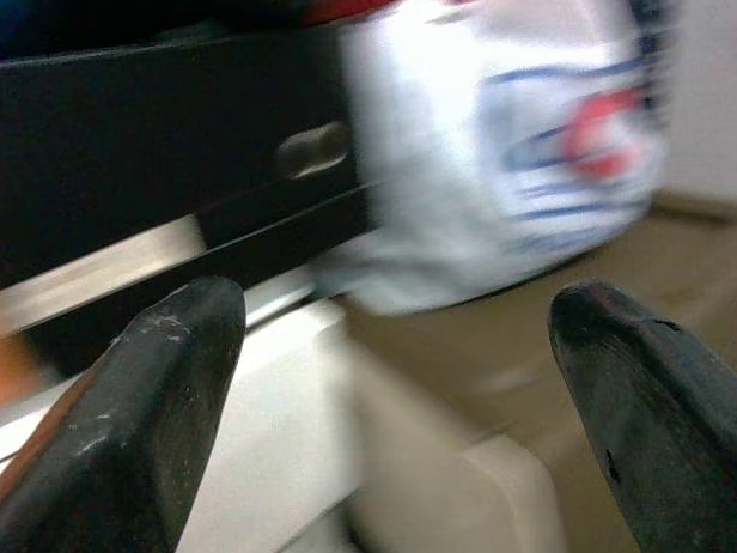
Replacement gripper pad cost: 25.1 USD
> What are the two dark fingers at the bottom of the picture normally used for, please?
Gripping and picking up objects
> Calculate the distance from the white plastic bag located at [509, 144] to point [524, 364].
Approximately 13.8 cm.
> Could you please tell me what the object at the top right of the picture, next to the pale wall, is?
A white plastic bag
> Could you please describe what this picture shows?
A blurry close-up view between two dark gripper fingers shows a white plastic bag with blue and red printing hanging beside a black surface, above a brown floor and some pale objects.
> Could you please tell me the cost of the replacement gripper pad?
25.1 USD
